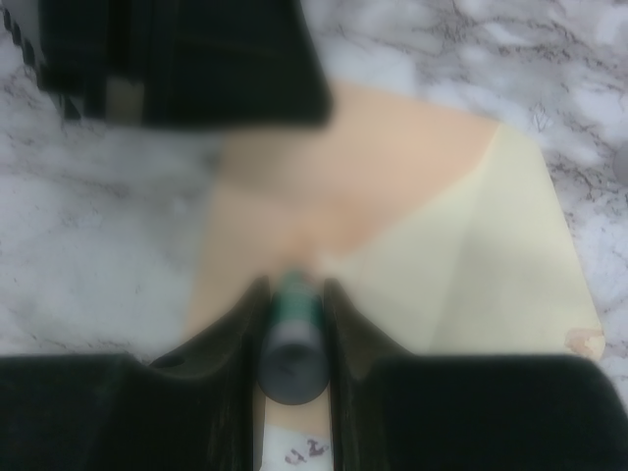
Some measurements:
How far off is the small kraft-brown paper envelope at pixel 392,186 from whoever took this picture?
It's about 168 mm away.
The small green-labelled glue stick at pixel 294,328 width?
17 mm wide.
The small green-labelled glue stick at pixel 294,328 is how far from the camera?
It's 105 mm away.
